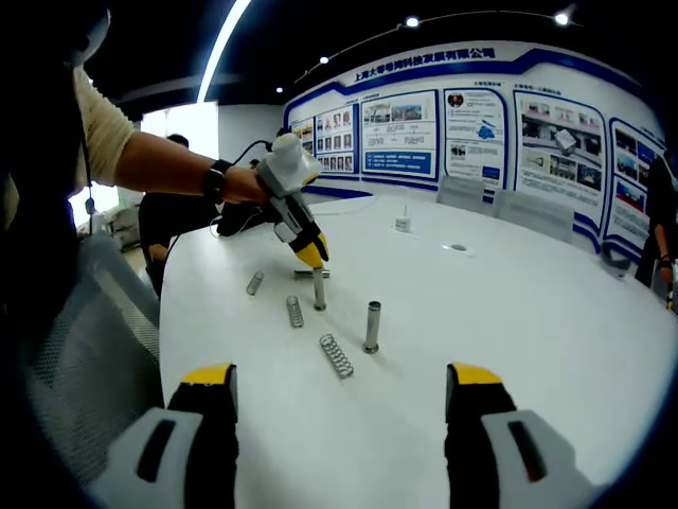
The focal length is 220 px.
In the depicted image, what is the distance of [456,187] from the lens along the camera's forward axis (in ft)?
5.818

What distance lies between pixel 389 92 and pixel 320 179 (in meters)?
2.012

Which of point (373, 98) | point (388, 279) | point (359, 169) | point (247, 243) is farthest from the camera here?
point (359, 169)

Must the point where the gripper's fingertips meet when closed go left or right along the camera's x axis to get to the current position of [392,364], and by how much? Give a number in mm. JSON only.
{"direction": "right", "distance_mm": 45}

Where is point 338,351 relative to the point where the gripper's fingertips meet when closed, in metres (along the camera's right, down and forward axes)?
(-0.008, 0.025, 0.081)

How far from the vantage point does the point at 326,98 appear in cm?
294.5

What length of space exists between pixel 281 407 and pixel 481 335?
232 mm

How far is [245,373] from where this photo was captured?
0.184 metres

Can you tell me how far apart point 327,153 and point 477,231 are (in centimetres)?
330.9

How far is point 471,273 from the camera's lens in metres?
0.369

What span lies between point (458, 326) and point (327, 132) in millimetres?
3719

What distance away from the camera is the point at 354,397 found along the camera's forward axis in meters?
0.167

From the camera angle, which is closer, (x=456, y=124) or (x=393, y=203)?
(x=393, y=203)

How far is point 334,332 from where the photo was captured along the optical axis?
0.245 meters

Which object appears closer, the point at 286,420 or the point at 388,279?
the point at 286,420

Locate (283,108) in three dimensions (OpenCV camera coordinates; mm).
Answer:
(-1341, -3485, 4065)

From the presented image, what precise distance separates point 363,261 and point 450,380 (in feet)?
1.144

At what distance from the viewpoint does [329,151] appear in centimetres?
332.5

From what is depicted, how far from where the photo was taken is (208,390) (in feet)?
0.197

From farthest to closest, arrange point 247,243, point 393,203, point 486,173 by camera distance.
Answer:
point 486,173
point 393,203
point 247,243

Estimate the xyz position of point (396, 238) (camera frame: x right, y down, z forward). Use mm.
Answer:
(135, -61, 545)

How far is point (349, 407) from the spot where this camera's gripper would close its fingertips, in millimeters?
66

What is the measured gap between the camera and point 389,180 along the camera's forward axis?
103.28 inches

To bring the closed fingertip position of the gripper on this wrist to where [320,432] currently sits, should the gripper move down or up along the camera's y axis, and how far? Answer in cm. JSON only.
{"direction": "down", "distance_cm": 6.8}

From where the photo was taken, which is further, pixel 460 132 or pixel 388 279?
pixel 460 132

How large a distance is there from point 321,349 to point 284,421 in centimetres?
9.1

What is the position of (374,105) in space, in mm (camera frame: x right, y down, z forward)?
(410, -2020, 2341)
